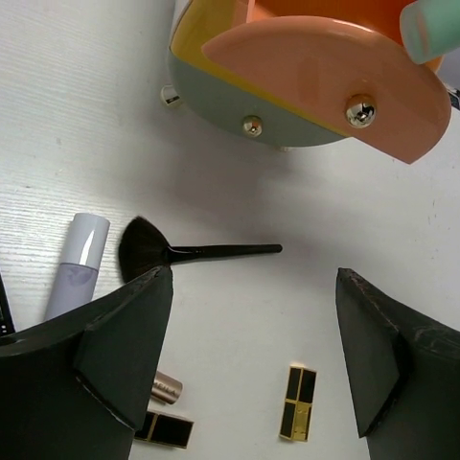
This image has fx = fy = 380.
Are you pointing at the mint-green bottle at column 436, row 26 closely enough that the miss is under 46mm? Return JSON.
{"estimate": false}
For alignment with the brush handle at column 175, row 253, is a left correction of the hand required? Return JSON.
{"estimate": true}
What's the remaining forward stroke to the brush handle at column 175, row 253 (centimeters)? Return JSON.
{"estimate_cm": 14.1}
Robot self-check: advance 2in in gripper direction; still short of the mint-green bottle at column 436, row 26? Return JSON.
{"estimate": true}
